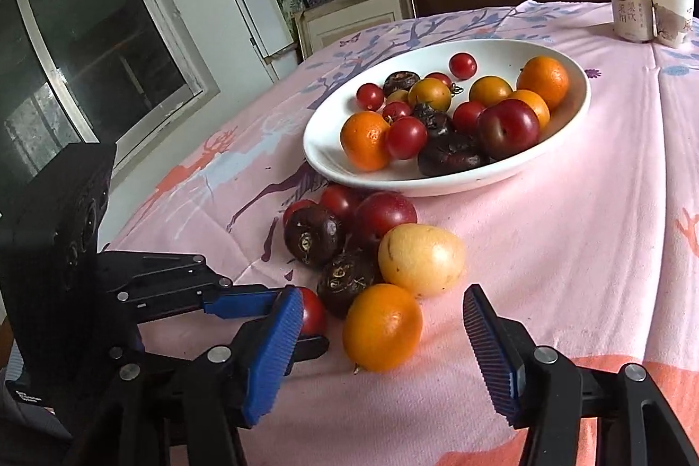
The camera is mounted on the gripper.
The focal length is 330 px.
Query: Hey, how wide's the orange at pixel (x=383, y=324)?
Result: 3.4cm.
Query: nearer the camera? the orange at pixel (x=383, y=324) or the white oval plate
Result: The orange.
